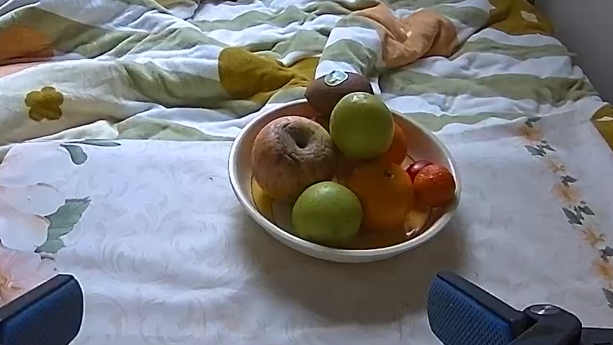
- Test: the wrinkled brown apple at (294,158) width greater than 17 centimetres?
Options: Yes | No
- No
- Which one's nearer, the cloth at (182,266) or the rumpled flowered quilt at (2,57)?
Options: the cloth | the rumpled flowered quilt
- the cloth
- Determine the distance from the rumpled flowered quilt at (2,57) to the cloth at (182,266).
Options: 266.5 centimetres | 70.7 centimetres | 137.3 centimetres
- 70.7 centimetres
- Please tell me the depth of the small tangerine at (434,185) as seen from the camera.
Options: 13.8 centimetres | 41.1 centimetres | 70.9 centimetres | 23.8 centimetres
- 41.1 centimetres
